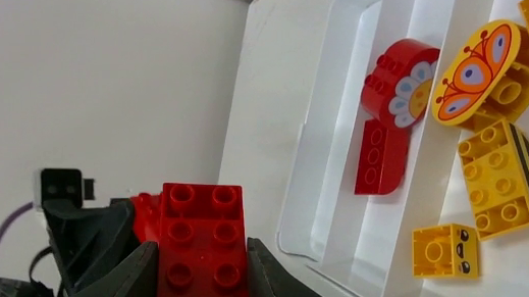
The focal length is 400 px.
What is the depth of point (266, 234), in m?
0.551
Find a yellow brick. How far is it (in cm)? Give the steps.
Location: (445, 249)
Opposite edges: (445, 225), (445, 277)
Size in pixels = 277 − 225 = 52 px
Actual size ≈ 3.1 cm
Depth = focal length × actual size / size in pixels = 400 × 3.1 / 52 = 23.8 cm
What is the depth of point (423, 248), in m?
0.256
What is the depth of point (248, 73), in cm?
74.6
